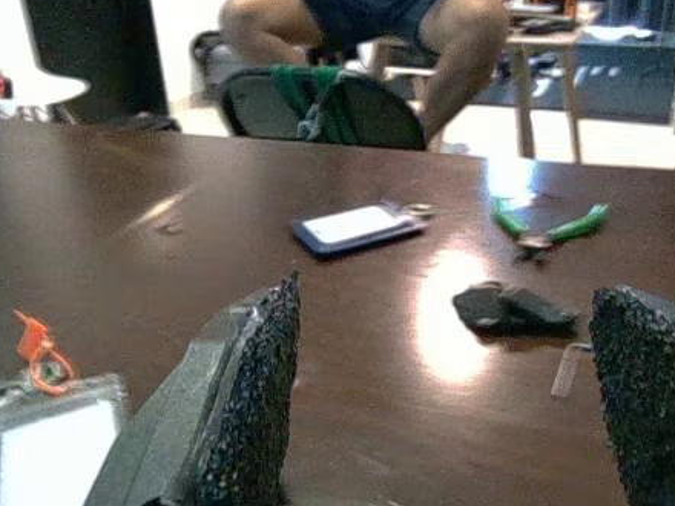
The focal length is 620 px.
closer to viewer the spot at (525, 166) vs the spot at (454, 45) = the spot at (525, 166)
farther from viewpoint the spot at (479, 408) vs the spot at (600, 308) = the spot at (479, 408)
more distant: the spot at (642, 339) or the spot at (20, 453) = the spot at (20, 453)
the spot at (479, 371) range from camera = 35 centimeters
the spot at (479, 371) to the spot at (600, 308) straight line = 25 centimeters
